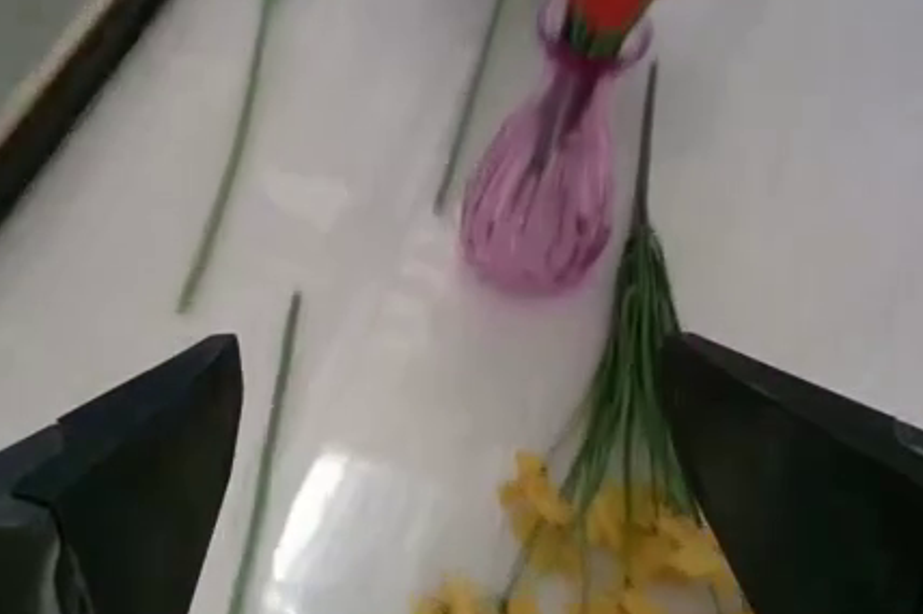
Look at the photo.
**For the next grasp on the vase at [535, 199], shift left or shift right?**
right

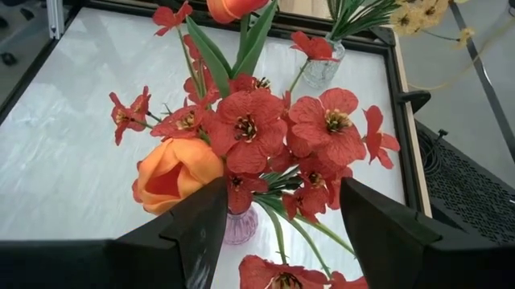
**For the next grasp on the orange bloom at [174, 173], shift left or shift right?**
left

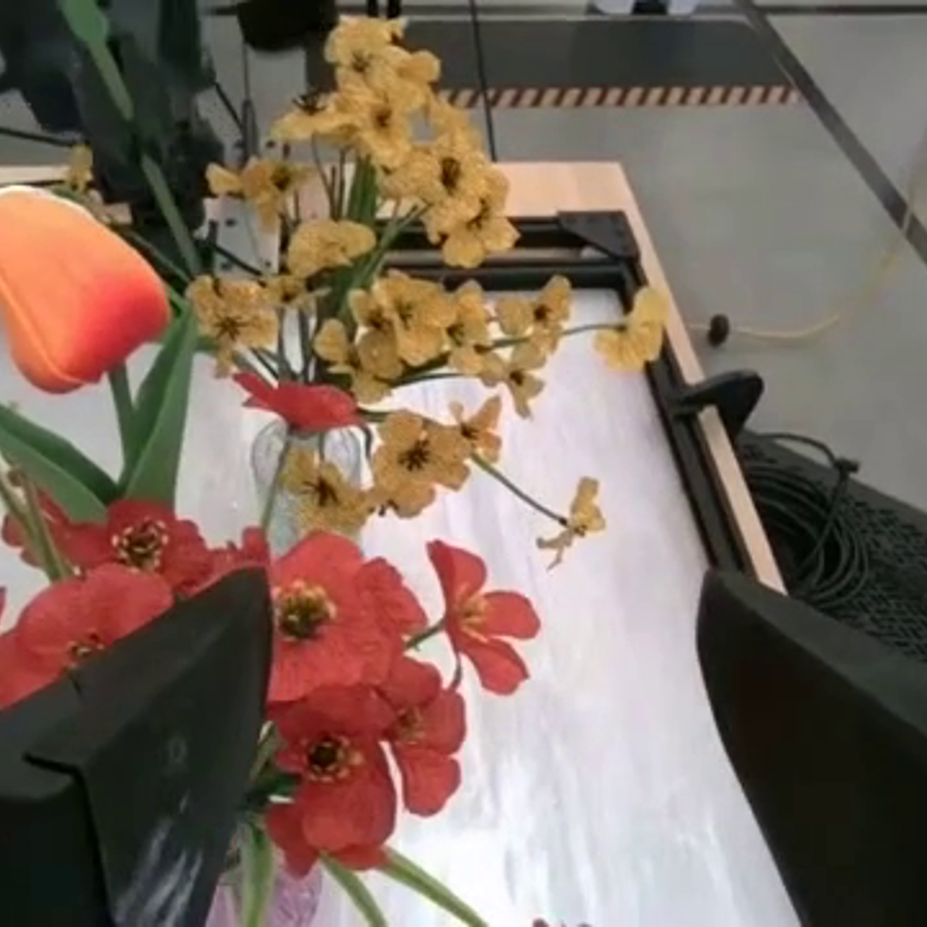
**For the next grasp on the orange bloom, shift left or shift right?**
left

